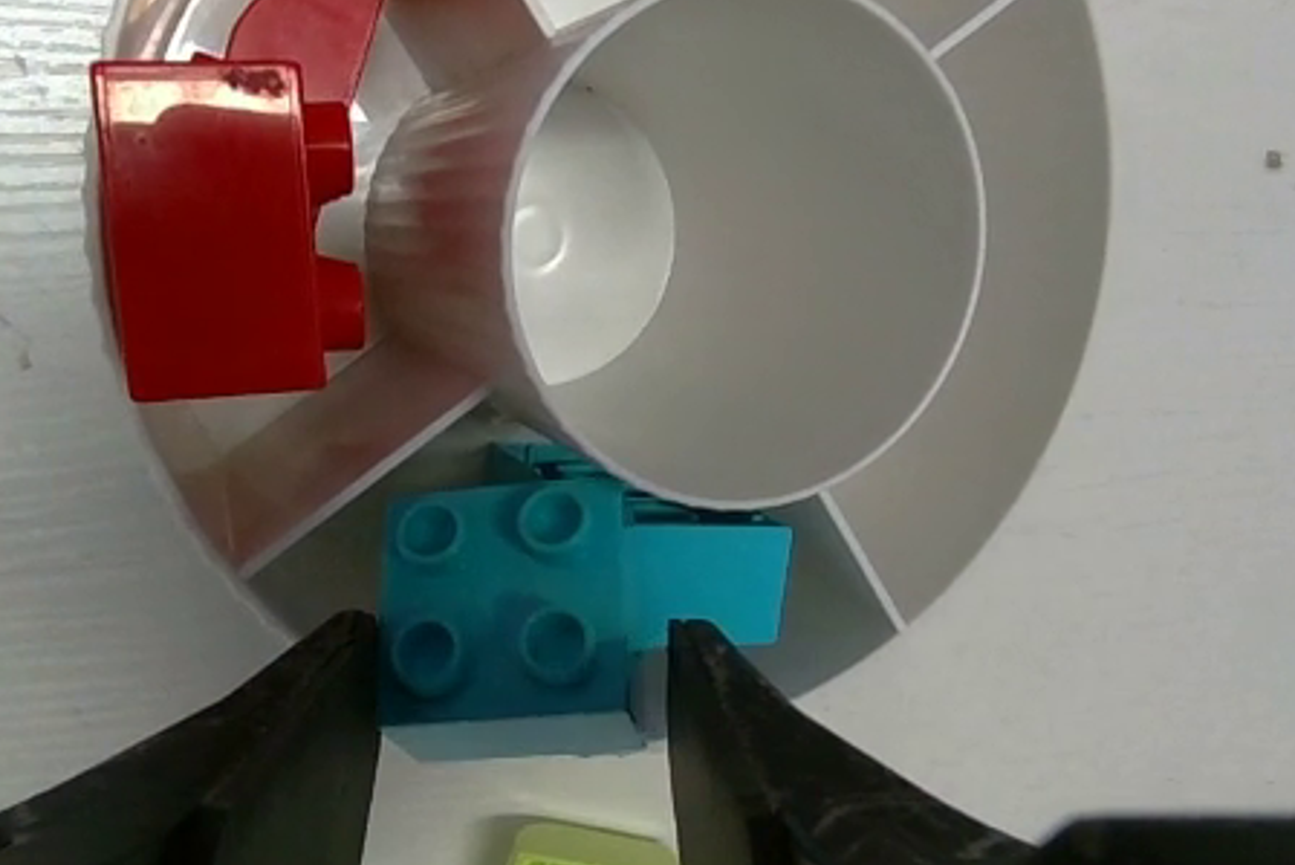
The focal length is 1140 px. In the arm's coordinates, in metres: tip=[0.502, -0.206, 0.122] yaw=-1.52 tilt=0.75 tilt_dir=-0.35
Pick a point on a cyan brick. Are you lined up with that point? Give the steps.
Cyan brick: pixel (527, 614)
Going straight down, the gripper lands at: (521, 641)
Gap right in the picture ≈ -0.002 m
Gap up in the picture ≈ 0.006 m
Picture right, in the arm's axes = (cos(yaw), sin(yaw)) = (cos(-1.52), sin(-1.52)) = (0.051, -0.999)
Picture up, in the arm's axes = (-sin(yaw), cos(yaw)) = (0.999, 0.051)
Move = gap right × picture right + gap up × picture up = -0.002 × (0.051, -0.999) + 0.006 × (0.999, 0.051) = (0.006, 0.002) m
Target = tip + move = (0.502, -0.206) + (0.006, 0.002) = (0.508, -0.204) m
Length of the move = √(0.006² + 0.002²) = 0.006 m
Lined up (within 0.02 m)? 0.006 < 0.02, so yes
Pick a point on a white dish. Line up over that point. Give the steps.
White dish: pixel (1021, 244)
Going straight down, the gripper lands at: (521, 641)
Gap right in the picture ≈ 0.090 m
Gap up in the picture ≈ 0.053 m
Picture right, in the arm's axes = (cos(yaw), sin(yaw)) = (cos(-1.52), sin(-1.52)) = (0.051, -0.999)
Picture up, in the arm's axes = (-sin(yaw), cos(yaw)) = (0.999, 0.051)
Move = gap right × picture right + gap up × picture up = 0.090 × (0.051, -0.999) + 0.053 × (0.999, 0.051) = (0.058, -0.087) m
Target = tip + move = (0.502, -0.206) + (0.058, -0.087) = (0.560, -0.293) m
Length of the move = √(0.058² + (-0.087)²) = 0.105 m
Lined up to begin with (within 0.02 m)? 0.105 ≥ 0.02, so no
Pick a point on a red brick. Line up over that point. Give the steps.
Red brick: pixel (224, 221)
Going straight down, the gripper lands at: (521, 641)
Gap right in the picture ≈ -0.036 m
Gap up in the picture ≈ 0.053 m
Picture right, in the arm's axes = (cos(yaw), sin(yaw)) = (cos(-1.52), sin(-1.52)) = (0.051, -0.999)
Picture up, in the arm's axes = (-sin(yaw), cos(yaw)) = (0.999, 0.051)
Move = gap right × picture right + gap up × picture up = -0.036 × (0.051, -0.999) + 0.053 × (0.999, 0.051) = (0.051, 0.039) m
Target = tip + move = (0.502, -0.206) + (0.051, 0.039) = (0.553, -0.167) m
Length of the move = √(0.051² + 0.039²) = 0.064 m
Lined up to begin with (within 0.02 m)? 0.064 ≥ 0.02, so no
